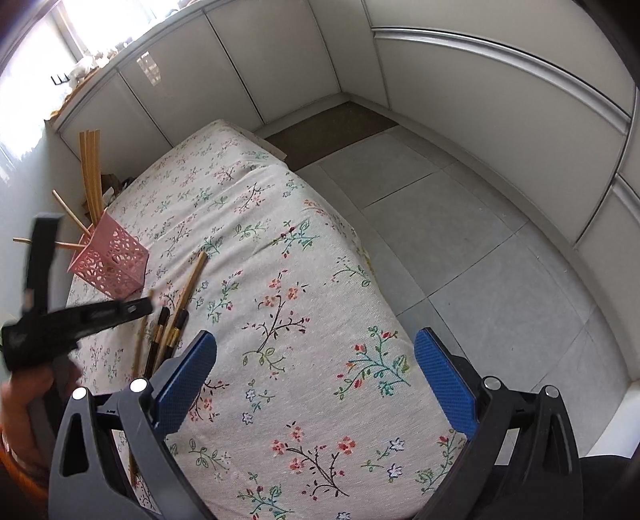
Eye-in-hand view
(1) The grey tiled floor @ (459, 239): how much farther than the floral tablecloth @ (279, 248)? (in cm) Round it.
Solution: 28 cm.
(2) Pixel (115, 293): how much farther than pixel (377, 314)? (in cm) Round it.
Solution: 10 cm.
(3) Pixel (479, 298): how much farther than the holder @ (114, 262)? (in cm) Round it.
Solution: 19 cm.
(4) Pixel (331, 92): how much farther than pixel (327, 396)? (in cm) Round it.
Solution: 81 cm.
(5) From this vantage point, how far off is pixel (414, 357)? (in cm) Round it.
Solution: 14 cm.
(6) How far from the camera would you say pixel (128, 202) is? (in cm) Round it.
Solution: 47 cm.
